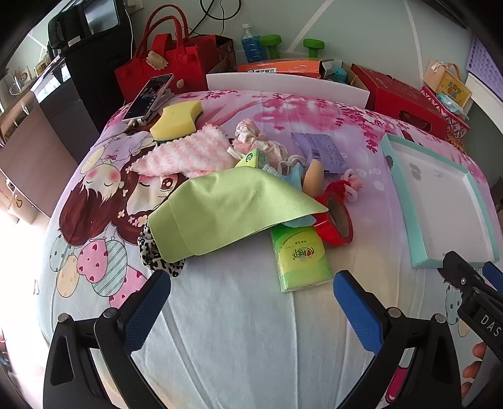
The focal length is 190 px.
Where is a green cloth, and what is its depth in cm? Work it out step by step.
Position in the image: (212, 210)
Opposite edges: (222, 171), (245, 237)
Size in pixels = √((245 - 222)² + (237 - 171)²) = 70 px
Real size ≈ 6.3 cm
Distance from the camera = focal length × real size / size in pixels = 190 × 6.3 / 70 = 17.1 cm
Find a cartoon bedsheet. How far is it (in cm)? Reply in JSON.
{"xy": [229, 341], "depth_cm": 15.1}
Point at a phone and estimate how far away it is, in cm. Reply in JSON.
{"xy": [140, 108], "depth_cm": 32.5}
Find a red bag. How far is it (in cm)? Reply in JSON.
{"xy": [191, 58], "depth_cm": 33.7}
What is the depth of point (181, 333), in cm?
15.4
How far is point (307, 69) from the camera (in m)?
0.34
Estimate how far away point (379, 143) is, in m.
0.28
